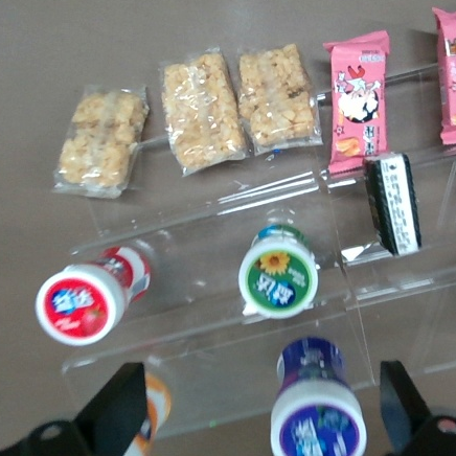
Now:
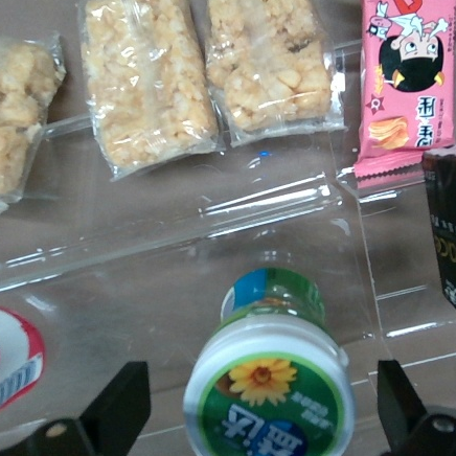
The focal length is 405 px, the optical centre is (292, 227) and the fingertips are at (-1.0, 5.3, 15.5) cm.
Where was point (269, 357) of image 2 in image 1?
[277, 251]
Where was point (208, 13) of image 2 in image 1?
[239, 73]
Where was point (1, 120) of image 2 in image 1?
[117, 141]
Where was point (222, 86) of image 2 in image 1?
[248, 119]
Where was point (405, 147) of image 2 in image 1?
[358, 155]
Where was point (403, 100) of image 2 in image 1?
[355, 128]
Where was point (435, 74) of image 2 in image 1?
[374, 112]
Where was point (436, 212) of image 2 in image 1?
[367, 191]
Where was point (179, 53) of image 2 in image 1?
[223, 100]
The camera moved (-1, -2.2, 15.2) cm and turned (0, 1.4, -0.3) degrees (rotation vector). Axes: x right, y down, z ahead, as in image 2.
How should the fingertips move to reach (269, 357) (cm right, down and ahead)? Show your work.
Same point in image 1: (277, 251)
Lens distortion: small
Without the rotation = (277, 251) rotated by (0, -1.4, 0.3) degrees = (267, 251)
Shift in y = 251 - 357 = -106 px
Pixels from centre = 251 - 227 = 24 px
Depth = (focal length · move down - pixels from centre · move ahead) / shift = (405 · (-2.2) - 24 · 15.2) / (-106) = (-891 - 364.8) / (-106) = -1255.8 / (-106) = 11.8 cm
Right of the camera = (x - centre x) · depth / focal length = (269 - 292) · 11.8 / 405 = -0.7 cm
Down from the camera = (y - centre y) · depth / focal length = (357 - 227) · 11.8 / 405 = 3.8 cm
From the fingertips = (right, down, depth) - fingertips = (-0.7, 3.8, 11.8) - (-1.0, 5.3, 15.5) = (0.3, -1.5, -3.7) cm
Would closing now pinch that exact spot? no
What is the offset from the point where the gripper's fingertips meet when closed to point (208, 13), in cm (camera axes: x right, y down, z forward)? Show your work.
Same point in image 1: (239, 73)
Lens distortion: small
Without the rotation = (239, 73) rotated by (0, -1.4, 0.3) degrees = (230, 72)
Shift in y = 72 - 13 = 59 px
Pixels from centre = 72 - 227 = -155 px
Depth = (focal length · move down - pixels from centre · move ahead) / shift = (405 · (-2.2) - (-155) · 15.2) / 59 = (-891 - (-2356)) / 59 = 1465 / 59 = 24.8 cm
Right of the camera ≈ -5.2 cm
Down from the camera ≈ -13.3 cm
From the fingertips = (right, down, depth) - fingertips = (-5.2, -13.3, 24.8) - (-1.0, 5.3, 15.5) = (-4.2, -18.6, 9.3) cm
Would closing now pinch that exact spot? no
